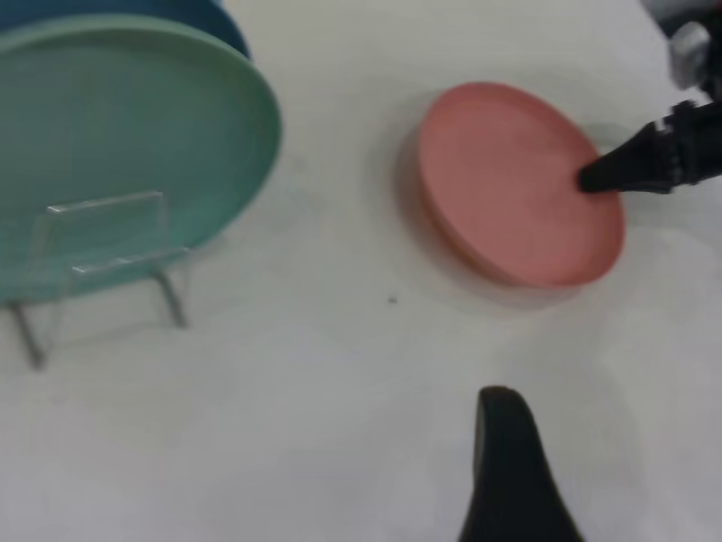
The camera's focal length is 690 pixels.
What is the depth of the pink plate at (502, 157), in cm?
56.3
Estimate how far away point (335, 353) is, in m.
0.463
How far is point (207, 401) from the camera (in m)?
0.416
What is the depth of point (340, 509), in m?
0.413
